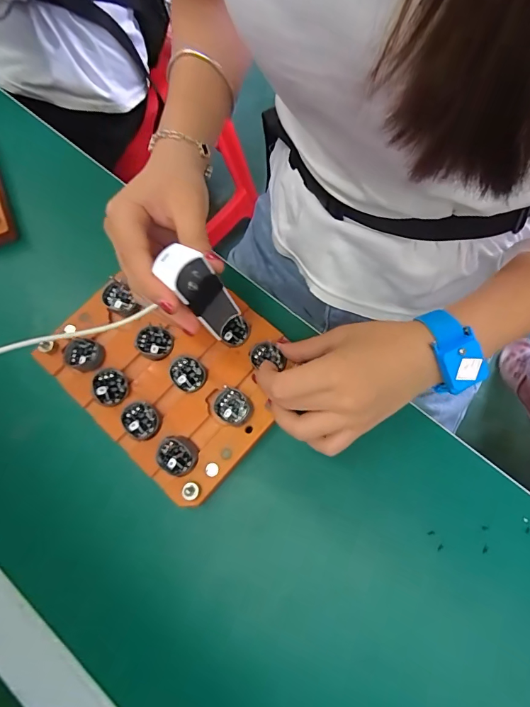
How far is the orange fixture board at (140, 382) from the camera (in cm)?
31.9
